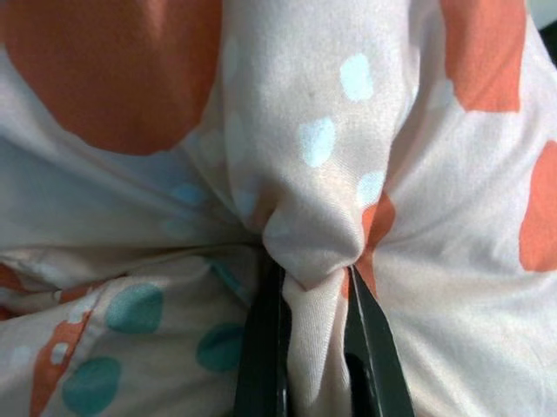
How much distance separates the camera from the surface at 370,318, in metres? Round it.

Looking through the camera, the surface at 370,318 is about 0.07 metres away.

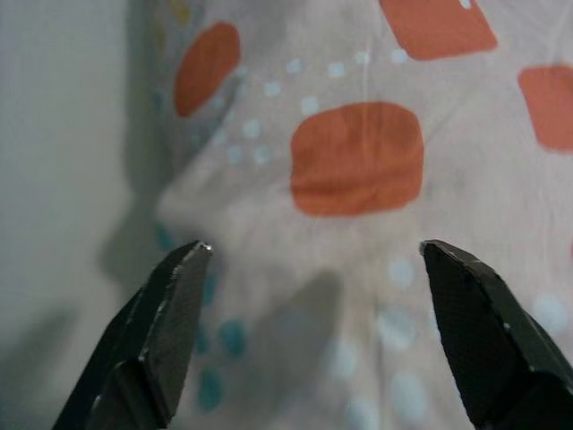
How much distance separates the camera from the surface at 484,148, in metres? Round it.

Looking through the camera, the surface at 484,148 is about 0.15 metres away.

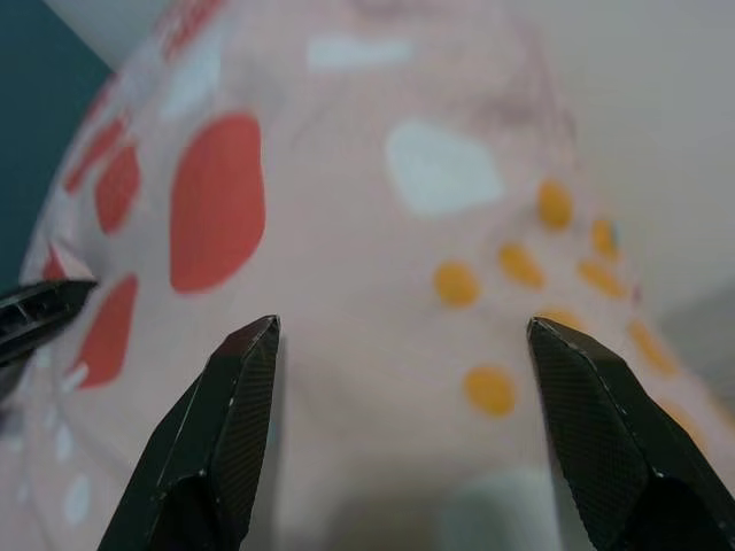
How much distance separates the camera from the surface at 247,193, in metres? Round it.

Looking through the camera, the surface at 247,193 is about 0.16 metres away.

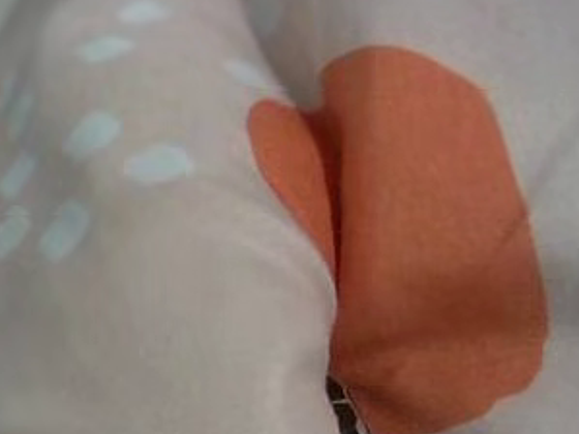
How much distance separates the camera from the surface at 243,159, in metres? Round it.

Looking through the camera, the surface at 243,159 is about 0.10 metres away.

